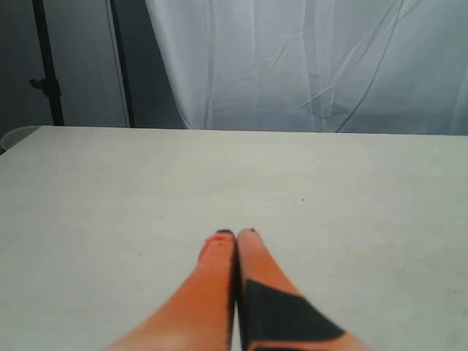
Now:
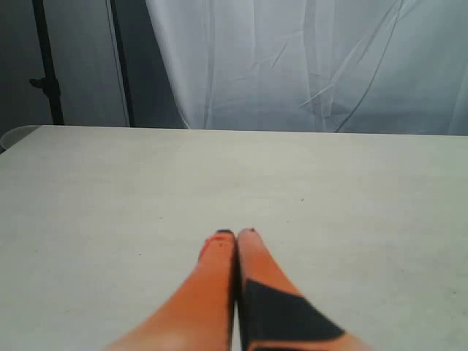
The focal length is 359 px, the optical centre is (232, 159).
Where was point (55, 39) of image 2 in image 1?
[55, 40]
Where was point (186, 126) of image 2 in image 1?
[186, 127]
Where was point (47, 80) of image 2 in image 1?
[48, 80]
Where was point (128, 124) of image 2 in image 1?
[128, 125]
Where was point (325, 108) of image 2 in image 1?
[325, 108]
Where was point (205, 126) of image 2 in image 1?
[205, 127]
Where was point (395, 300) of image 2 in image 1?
[395, 301]
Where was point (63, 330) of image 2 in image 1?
[62, 331]
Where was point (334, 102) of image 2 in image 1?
[334, 102]
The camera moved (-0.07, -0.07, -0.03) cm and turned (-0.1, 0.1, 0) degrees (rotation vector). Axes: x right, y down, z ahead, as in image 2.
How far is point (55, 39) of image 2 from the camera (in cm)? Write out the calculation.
Match in image 1: (55, 40)
Lens distortion: small
With the camera's turn undone = (55, 40) rotated by (0.1, -0.1, 0) degrees = (54, 39)
Disparity in x = 54 − 55 = -1 px, too small to triangulate
Estimated depth ≈ 93.5 cm
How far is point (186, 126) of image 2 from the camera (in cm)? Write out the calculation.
Match in image 1: (186, 127)
Lens distortion: small
With the camera's turn undone = (186, 127) rotated by (0.1, -0.1, 0) degrees = (185, 126)
Disparity in x = 185 − 186 = -1 px, too small to triangulate
Estimated depth ≈ 74.6 cm
